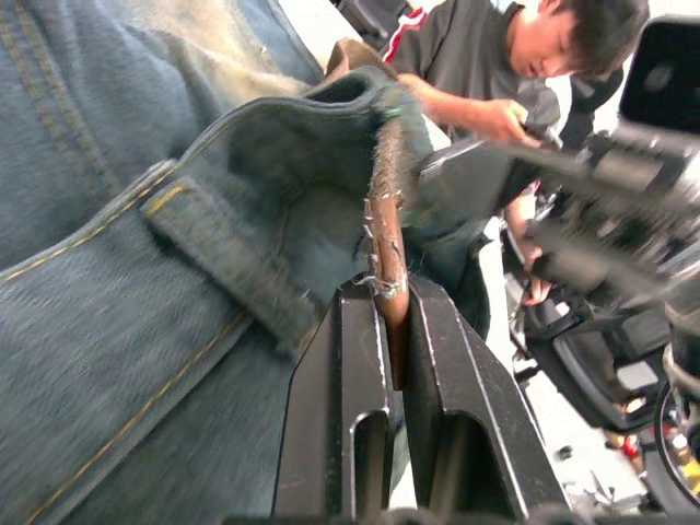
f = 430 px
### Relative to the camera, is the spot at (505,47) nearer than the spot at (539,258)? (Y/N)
N.

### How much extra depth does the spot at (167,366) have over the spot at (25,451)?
~0.025 m.

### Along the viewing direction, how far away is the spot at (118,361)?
~0.104 m.

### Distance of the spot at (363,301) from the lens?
~0.078 m.

